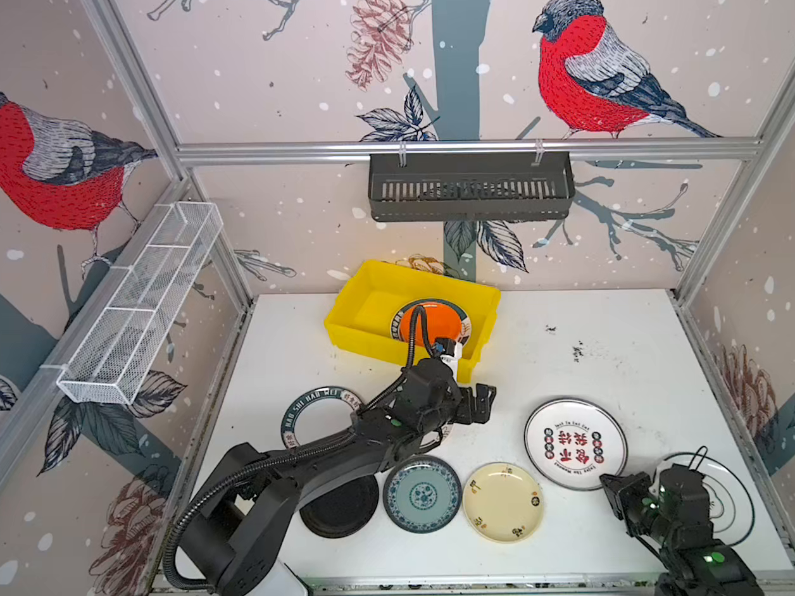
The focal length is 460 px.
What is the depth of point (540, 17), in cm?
82.4
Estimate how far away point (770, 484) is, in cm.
94.9
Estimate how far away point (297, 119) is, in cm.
93.3
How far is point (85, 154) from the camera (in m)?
0.757
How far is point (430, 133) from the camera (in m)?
0.976
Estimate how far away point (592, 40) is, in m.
0.848
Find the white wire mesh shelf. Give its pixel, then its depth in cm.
(145, 294), 82.3 cm
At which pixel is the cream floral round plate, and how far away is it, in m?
(503, 500), 0.888 m
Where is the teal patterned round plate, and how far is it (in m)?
(423, 493), 0.890 m
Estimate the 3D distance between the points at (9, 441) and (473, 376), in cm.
79.2
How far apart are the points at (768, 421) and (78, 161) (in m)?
1.366
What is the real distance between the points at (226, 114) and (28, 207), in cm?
41.1
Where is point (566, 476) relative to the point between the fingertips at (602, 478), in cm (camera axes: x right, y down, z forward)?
-6.8, -0.2, 0.0
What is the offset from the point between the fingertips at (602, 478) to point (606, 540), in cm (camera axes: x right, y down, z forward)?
-0.7, 10.2, -3.5
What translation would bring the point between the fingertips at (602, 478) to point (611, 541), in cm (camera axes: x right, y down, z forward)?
0.0, 10.2, -4.2
